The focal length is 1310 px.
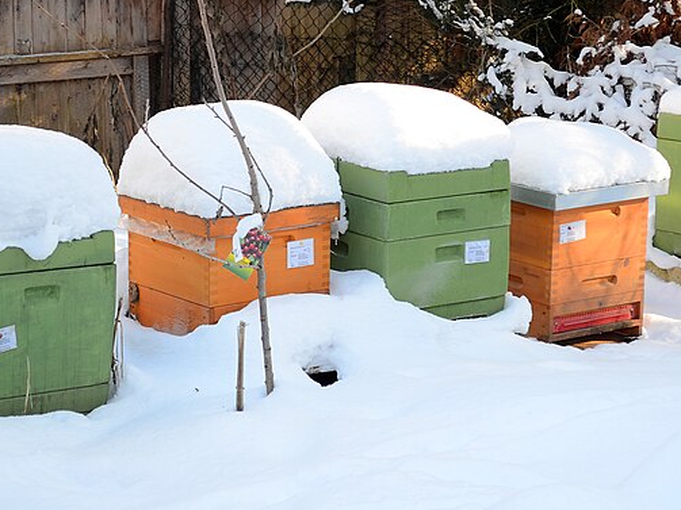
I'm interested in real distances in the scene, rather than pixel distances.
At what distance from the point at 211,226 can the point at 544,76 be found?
18.8 ft

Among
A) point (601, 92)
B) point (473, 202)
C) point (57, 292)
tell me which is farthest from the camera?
point (601, 92)

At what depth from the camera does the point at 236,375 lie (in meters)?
5.72

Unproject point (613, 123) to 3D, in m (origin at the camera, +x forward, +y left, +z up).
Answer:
(10.32, -2.17, 1.04)

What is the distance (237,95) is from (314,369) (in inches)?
214

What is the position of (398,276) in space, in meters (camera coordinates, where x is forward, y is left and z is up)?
(6.38, -0.28, -0.11)

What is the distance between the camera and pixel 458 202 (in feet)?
21.2

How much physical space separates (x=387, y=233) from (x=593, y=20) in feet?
19.9

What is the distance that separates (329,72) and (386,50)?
0.56 meters

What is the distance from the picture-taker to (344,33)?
458 inches

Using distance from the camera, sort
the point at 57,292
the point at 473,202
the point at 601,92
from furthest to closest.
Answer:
the point at 601,92 > the point at 473,202 > the point at 57,292

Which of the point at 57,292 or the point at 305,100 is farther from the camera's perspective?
the point at 305,100

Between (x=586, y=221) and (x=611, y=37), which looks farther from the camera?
(x=611, y=37)

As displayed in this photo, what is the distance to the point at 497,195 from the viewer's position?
21.5 feet

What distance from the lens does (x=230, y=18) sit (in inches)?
427

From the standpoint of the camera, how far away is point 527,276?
701 cm

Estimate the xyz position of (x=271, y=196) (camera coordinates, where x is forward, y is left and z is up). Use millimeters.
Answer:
(5758, 304, 256)

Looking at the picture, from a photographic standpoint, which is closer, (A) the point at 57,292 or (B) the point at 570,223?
(A) the point at 57,292

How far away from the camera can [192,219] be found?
5.88m

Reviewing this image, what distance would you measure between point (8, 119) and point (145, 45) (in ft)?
4.21

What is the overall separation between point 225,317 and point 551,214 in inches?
73.8

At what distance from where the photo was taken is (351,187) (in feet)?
21.3

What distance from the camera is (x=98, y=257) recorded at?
544 centimetres
